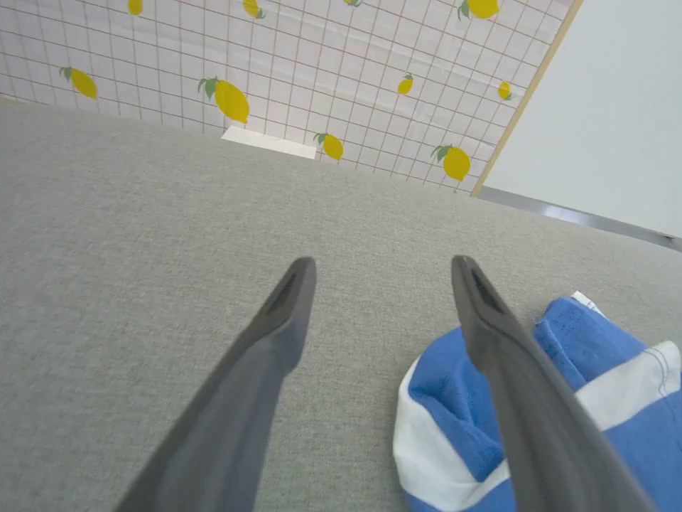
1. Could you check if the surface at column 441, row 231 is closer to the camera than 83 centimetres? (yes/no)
Yes.
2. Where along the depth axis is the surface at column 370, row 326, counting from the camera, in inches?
9 inches.
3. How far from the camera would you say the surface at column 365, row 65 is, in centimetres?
76 centimetres.
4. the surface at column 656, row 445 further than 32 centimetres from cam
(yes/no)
No.
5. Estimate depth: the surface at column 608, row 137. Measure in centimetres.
100 centimetres.
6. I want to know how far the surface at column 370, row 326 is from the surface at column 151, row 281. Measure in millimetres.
138 millimetres.
